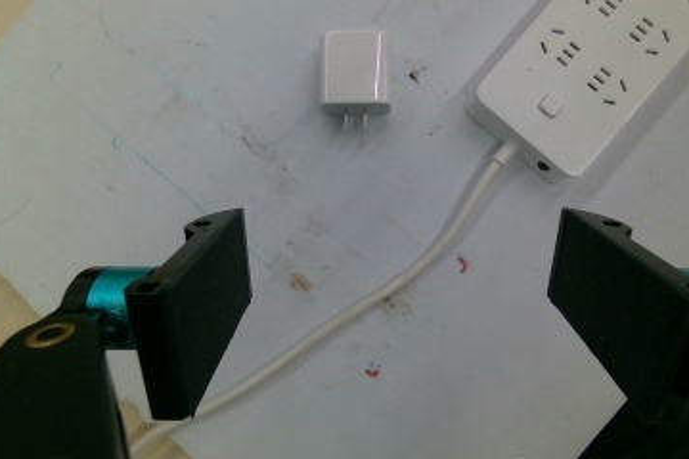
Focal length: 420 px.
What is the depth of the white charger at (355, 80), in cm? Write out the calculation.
Actual span ≈ 5.1 cm
Edge pixels: (355, 31), (355, 113)
Span in the image = 113 - 31 = 82 px
Depth = focal length * actual span / span in the image = 420 * 5.1 / 82 = 26.1 cm
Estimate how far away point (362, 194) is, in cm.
28.9
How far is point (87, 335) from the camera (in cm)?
6.4
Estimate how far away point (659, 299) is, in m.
0.074
